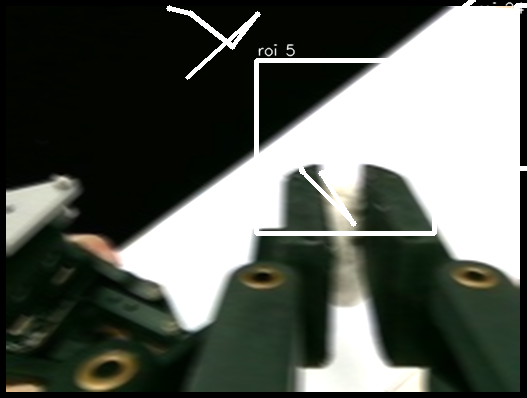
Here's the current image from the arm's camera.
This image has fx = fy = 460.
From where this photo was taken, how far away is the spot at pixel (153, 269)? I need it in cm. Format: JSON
{"result_cm": 45.1}

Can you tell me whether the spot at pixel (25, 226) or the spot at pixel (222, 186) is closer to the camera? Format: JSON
{"result": "spot at pixel (25, 226)"}

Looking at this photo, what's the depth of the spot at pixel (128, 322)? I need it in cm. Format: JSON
{"result_cm": 23.2}

